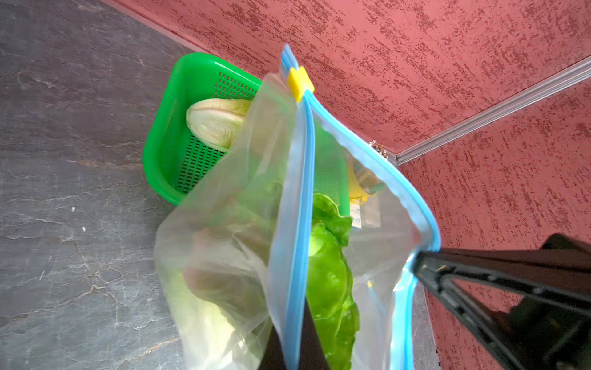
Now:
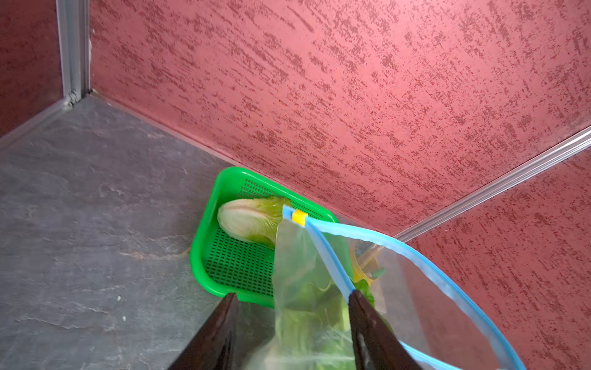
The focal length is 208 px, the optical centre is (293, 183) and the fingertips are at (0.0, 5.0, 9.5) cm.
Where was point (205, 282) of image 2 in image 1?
[163, 191]
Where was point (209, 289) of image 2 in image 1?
[167, 199]
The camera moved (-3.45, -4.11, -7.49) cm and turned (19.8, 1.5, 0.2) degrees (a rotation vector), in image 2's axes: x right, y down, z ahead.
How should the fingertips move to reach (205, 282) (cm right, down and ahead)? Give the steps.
Same point in image 1: (163, 191)
Lens distortion: small
Corrected for the turn = (163, 191) rotated by (-19.8, -1.5, -0.2) degrees = (145, 268)
Shift in x = 145 - 205 = -60 px
Pixels from centre = 145 - 293 = -148 px
Depth = (focal length · move right - pixels from centre · move ahead) / shift = (208 · (-3.45) - (-148) · (-7.49)) / (-60) = (-717.6 - 1108.52) / (-60) = -1826.12 / (-60) = 30.4 cm
Right of the camera ≈ -12.9 cm
Down from the camera ≈ 13.7 cm
From the fingertips = (right, down, depth) - fingertips = (-12.9, 13.7, 30.4) - (0.0, 5.0, 9.5) = (-12.9, 8.7, 20.9) cm
Between the fingers? no
